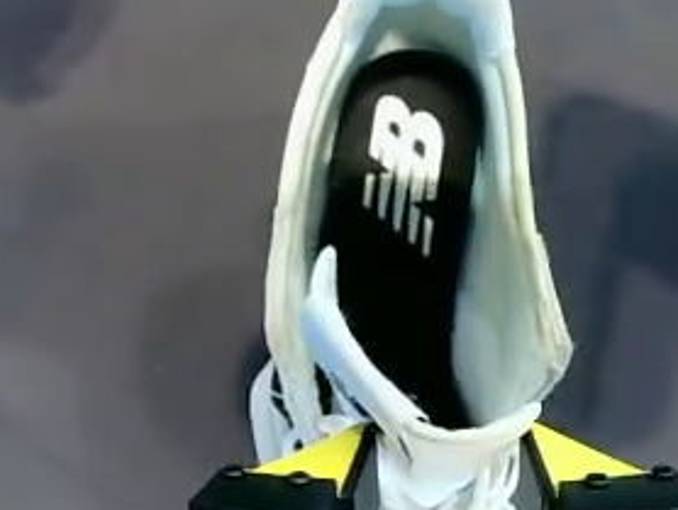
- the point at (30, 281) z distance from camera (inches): 10
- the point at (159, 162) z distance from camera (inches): 9
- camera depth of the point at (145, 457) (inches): 10
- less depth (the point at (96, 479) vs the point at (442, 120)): point at (442, 120)
